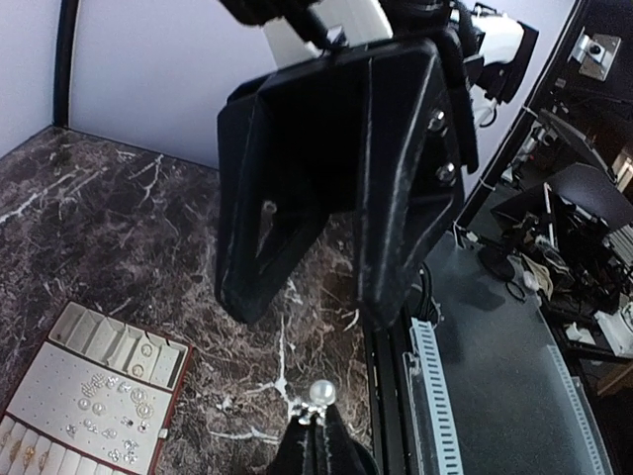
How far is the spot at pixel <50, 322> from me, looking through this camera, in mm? About 302 mm.
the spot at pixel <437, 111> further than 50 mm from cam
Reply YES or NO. YES.
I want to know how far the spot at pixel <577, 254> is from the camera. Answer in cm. About 282.6 cm.
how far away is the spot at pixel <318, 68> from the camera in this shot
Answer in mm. About 111 mm.
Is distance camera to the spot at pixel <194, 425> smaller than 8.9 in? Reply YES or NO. NO.
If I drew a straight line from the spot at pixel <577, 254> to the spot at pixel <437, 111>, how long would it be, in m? About 3.926 m.
